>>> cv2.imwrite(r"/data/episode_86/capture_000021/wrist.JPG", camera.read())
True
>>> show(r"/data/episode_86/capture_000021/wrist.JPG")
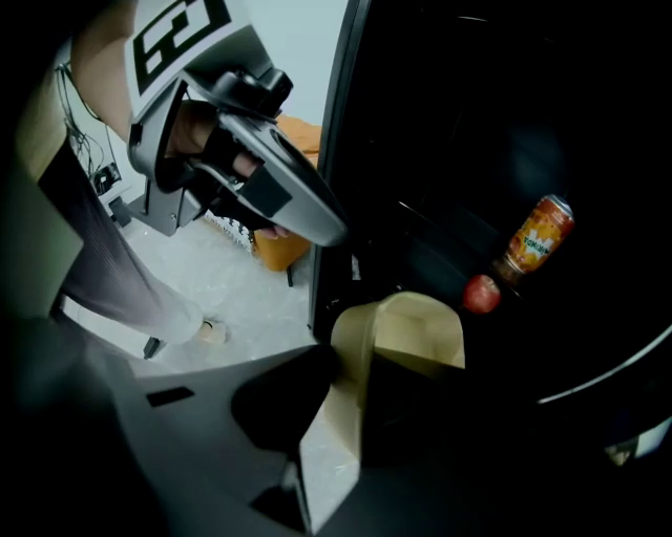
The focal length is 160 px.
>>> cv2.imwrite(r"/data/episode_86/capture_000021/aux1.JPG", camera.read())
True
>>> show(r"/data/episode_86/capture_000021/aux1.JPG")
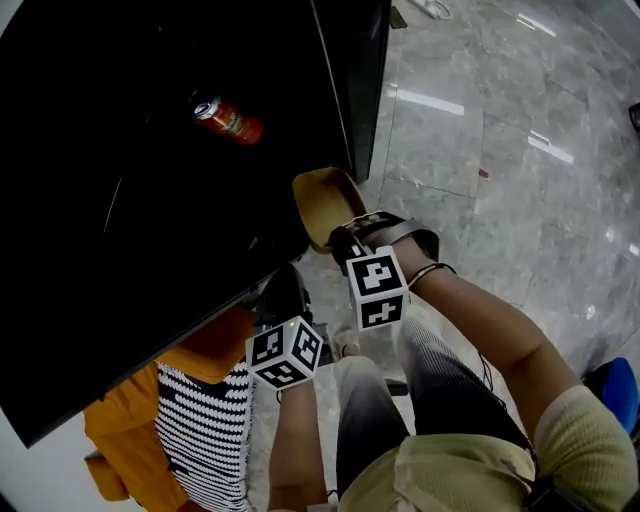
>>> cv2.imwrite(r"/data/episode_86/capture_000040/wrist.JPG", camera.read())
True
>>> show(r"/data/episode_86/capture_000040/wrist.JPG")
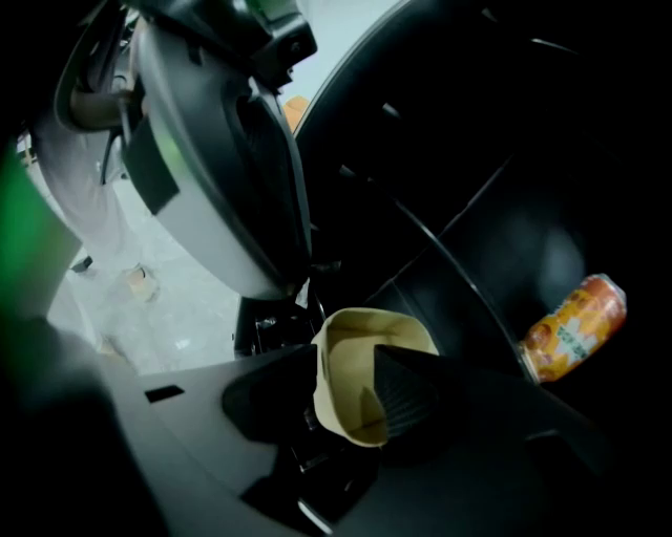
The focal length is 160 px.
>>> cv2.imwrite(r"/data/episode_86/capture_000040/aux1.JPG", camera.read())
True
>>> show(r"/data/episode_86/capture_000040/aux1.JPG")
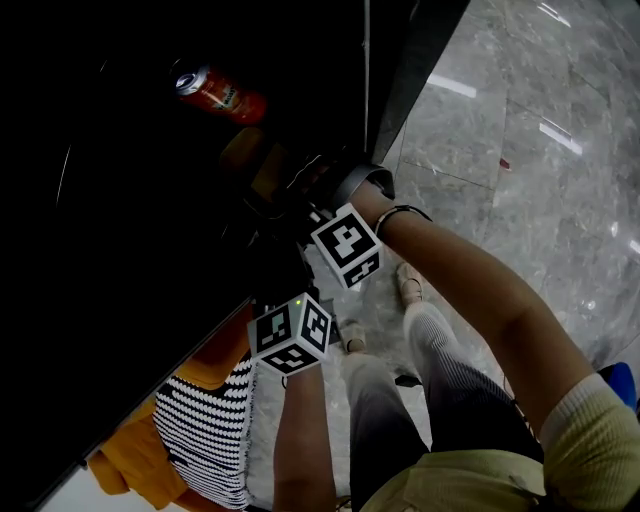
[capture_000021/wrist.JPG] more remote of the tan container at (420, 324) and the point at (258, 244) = point at (258, 244)
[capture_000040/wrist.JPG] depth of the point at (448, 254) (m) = 0.270
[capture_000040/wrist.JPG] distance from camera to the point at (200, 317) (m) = 0.460
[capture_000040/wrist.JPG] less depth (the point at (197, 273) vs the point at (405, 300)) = point at (405, 300)
